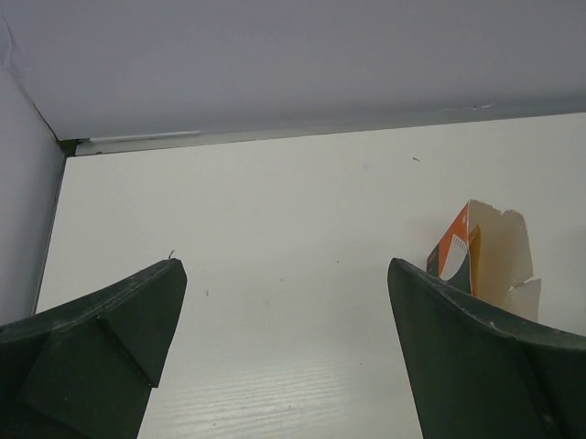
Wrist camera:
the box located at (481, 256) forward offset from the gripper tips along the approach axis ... 11.7 cm
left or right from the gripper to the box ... right
